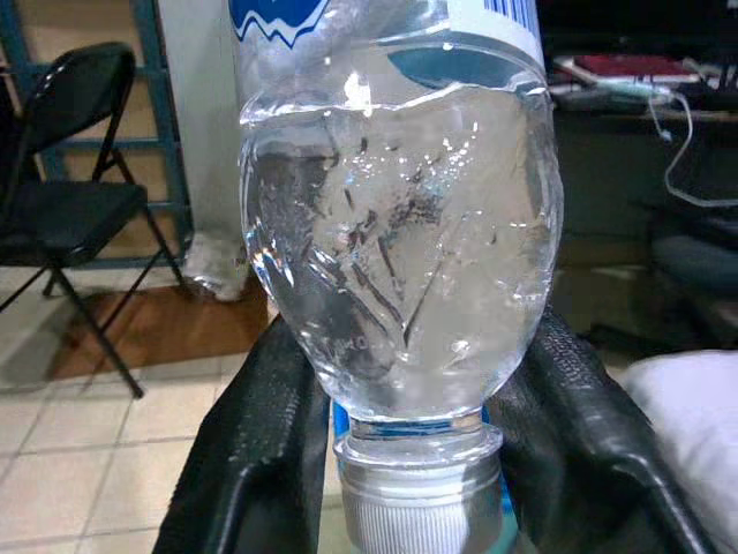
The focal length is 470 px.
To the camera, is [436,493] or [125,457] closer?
[436,493]

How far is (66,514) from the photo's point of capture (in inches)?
34.30

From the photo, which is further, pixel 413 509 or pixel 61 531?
pixel 61 531

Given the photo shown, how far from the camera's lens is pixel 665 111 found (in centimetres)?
88.3

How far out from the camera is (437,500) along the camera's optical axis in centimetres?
6.7

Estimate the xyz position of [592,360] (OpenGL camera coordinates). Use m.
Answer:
(0.033, -0.012, -0.070)

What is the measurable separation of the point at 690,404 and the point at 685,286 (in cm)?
46.5

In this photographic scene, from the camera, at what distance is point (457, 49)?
0.063 m

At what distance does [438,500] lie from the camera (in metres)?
0.067

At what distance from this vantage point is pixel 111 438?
1.003 meters

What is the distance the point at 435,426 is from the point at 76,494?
3.550ft

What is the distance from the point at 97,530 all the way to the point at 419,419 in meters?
1.026

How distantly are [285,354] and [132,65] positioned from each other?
123.4 cm

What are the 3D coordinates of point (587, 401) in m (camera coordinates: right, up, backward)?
(0.029, -0.016, -0.062)

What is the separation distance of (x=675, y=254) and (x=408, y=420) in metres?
1.067

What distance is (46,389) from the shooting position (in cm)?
110.4

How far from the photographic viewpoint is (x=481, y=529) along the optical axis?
2.71 inches

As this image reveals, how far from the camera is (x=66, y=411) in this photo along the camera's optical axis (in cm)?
105.2

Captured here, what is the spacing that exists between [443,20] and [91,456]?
1.150 meters

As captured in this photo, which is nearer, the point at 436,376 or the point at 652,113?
the point at 436,376

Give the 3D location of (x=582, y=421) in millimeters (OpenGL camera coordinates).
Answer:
(27, -18, -60)
